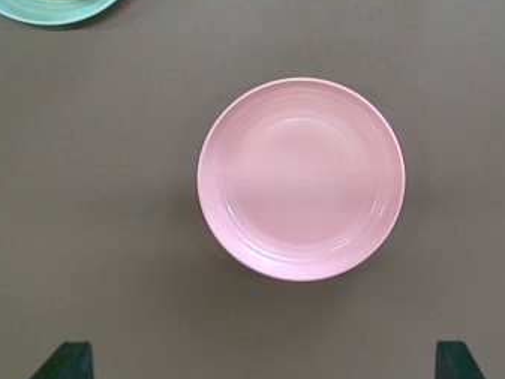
The pink plate at x=300, y=162, left or right of the fingertips, and how much?
Answer:
7 millimeters right
How far ahead of the fingertips, in the direction they point, is the pink plate at x=300, y=162?
A: 1064 millimeters
B: 413 millimeters
C: 663 millimeters
Answer:
B
